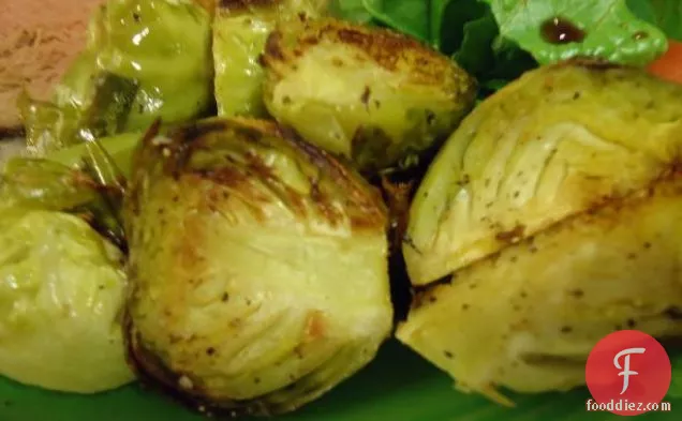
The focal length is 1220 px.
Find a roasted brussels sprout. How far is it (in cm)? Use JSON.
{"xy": [252, 267], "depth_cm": 14.1}
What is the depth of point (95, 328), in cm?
15.2
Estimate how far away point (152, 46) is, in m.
0.175
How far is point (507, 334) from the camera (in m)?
0.139
